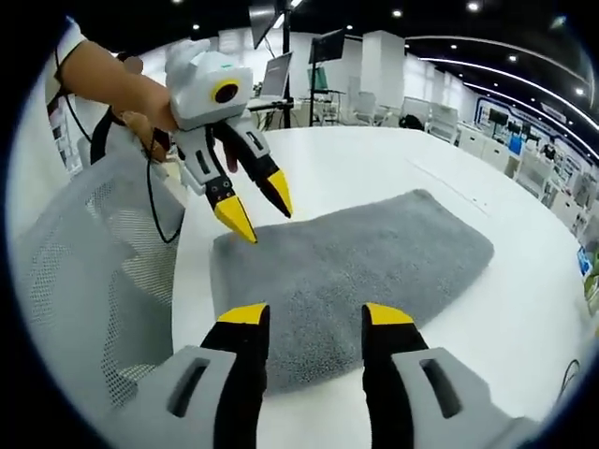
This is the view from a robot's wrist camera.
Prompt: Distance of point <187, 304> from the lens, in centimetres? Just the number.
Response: 17.0

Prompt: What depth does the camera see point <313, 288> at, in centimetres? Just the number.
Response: 19.6

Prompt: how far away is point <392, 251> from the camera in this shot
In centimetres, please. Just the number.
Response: 23.7

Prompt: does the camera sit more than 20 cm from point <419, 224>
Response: yes

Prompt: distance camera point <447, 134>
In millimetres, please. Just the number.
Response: 2122

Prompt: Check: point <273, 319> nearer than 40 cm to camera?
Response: yes

